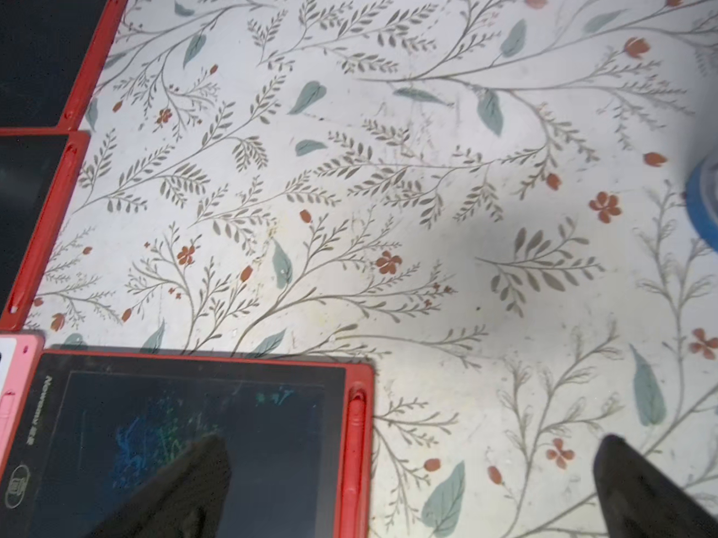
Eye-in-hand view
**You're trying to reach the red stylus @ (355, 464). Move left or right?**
left

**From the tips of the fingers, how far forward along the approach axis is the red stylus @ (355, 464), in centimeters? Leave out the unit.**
6.2

